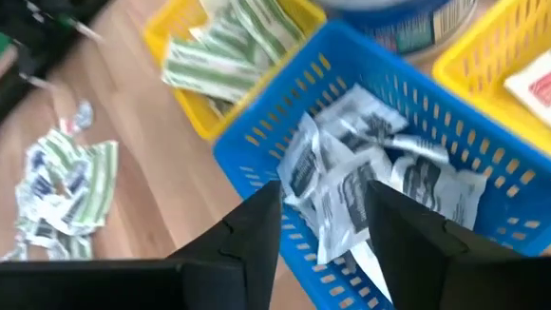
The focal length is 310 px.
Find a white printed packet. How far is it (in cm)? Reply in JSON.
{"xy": [340, 196], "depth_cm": 16.6}
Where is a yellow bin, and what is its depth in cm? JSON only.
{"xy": [181, 15], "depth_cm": 28.2}
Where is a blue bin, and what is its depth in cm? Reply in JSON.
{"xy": [536, 197], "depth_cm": 13.4}
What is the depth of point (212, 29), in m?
0.242
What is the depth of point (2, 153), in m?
0.442
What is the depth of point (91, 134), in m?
0.362
